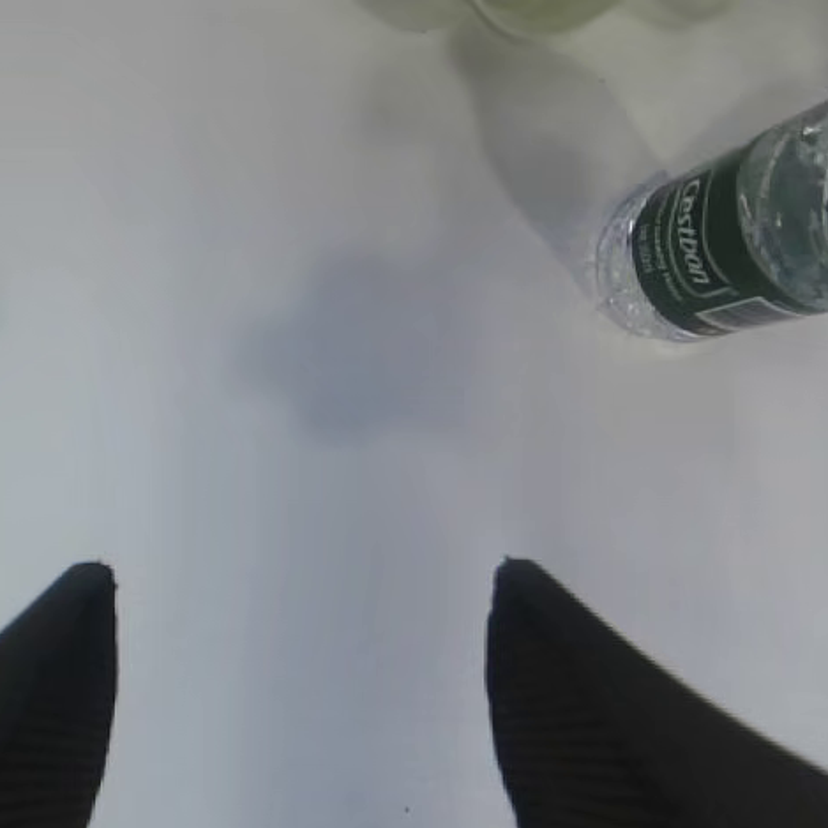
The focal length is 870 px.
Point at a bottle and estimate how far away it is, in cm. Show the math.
Location: (737, 246)
Edges: (716, 159), (753, 326)
Apparent size = sqrt((753 - 716)**2 + (326 - 159)**2) = 171 px
Actual size ~ 5.3 cm
Distance from the camera = focal length * actual size / apparent size = 870 * 5.3 / 171 = 27.0 cm
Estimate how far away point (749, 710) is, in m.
0.321
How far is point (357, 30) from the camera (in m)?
0.312
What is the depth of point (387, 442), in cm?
30.1
